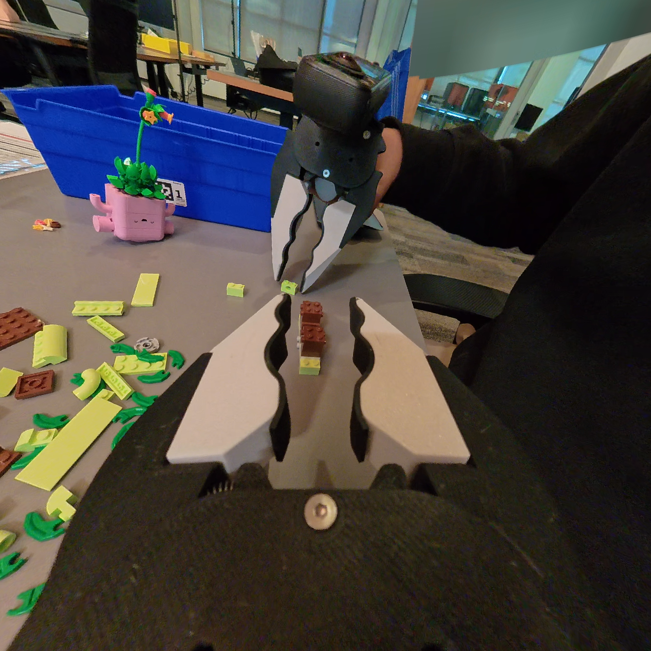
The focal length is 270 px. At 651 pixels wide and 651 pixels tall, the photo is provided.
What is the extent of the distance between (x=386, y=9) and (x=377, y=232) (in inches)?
264.62

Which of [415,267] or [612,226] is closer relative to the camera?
[612,226]

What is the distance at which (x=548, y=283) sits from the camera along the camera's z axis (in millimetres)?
211

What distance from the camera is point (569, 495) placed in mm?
146

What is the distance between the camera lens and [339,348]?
25.3cm

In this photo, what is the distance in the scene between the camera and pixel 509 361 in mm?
208

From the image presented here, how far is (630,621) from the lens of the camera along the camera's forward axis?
0.119 metres

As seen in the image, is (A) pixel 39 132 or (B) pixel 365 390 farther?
(A) pixel 39 132

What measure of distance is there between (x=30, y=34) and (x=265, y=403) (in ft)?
7.986

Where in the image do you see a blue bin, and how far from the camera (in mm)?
[211, 169], 329 mm

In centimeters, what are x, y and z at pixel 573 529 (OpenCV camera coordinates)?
(12.7, 10.5, 14.0)

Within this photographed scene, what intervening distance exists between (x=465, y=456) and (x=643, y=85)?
1.067ft

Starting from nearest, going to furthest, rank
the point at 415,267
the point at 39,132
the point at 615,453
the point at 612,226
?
1. the point at 615,453
2. the point at 612,226
3. the point at 39,132
4. the point at 415,267

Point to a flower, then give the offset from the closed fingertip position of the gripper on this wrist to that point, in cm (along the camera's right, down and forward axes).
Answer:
(137, 218), offset (-19.7, -9.8, 13.3)

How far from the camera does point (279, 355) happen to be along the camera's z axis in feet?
0.321

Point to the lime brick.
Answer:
(289, 287)

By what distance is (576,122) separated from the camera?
255 millimetres

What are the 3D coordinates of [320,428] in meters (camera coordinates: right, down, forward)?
(-0.004, 0.072, 0.191)

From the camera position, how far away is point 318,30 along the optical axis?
4.870 metres

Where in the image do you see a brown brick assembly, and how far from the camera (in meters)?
(312,331), 0.214 meters

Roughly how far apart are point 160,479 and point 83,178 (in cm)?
43.7
